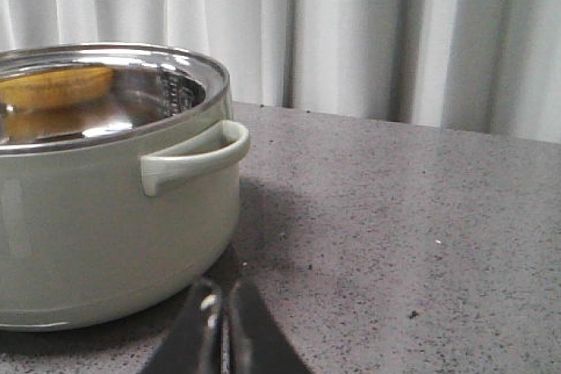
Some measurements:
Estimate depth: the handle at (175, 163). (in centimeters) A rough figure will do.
31 cm

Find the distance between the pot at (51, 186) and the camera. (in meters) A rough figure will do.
0.30 m

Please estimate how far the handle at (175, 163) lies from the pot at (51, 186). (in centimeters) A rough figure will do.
7 cm

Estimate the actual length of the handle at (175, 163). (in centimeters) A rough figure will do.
7 cm

